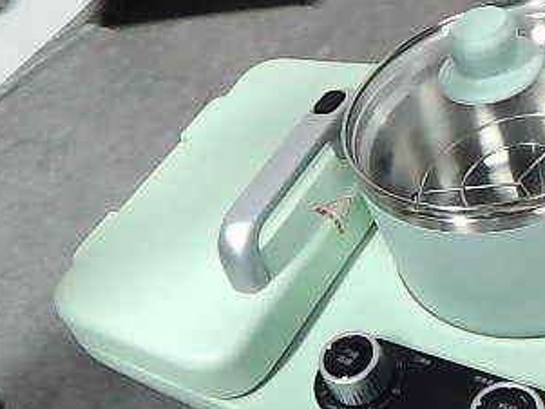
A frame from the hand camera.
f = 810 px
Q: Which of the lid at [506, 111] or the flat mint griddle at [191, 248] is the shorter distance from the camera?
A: the lid
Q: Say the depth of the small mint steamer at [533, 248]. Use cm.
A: That's 35.5 centimeters.
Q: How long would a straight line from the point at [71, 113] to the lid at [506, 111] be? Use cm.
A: It's about 60.5 centimeters.
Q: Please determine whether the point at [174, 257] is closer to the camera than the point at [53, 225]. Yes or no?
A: yes
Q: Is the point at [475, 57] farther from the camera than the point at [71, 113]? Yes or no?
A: no
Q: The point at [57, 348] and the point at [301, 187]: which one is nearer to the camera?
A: The point at [301, 187], by the look of it.
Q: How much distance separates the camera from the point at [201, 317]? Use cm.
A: The depth is 45.1 centimeters.
